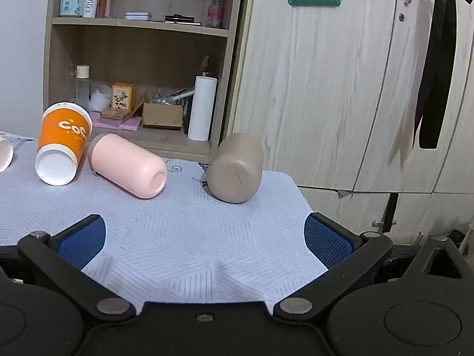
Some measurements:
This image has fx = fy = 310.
How much jaw opening does the pink cup located at (135,169) require? Measure in inches.
approx. 2.3 in
depth from camera for the orange paper cup located at (66,122)
Measure in inches.
approx. 16.8 in
In this picture, how far from the camera is the pink cup located at (135,169)? Measure in inches.
approx. 15.1 in
